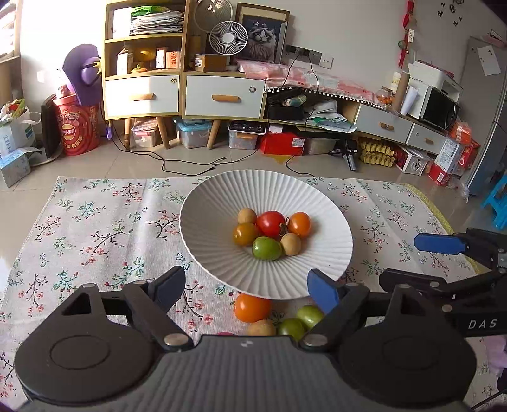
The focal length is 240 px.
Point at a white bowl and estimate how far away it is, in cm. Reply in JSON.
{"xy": [208, 222], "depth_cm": 28.3}
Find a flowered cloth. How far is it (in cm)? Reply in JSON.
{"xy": [105, 228], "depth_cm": 27.7}
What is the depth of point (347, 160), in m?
1.246
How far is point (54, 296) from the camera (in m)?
0.192
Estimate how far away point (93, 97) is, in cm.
87.5
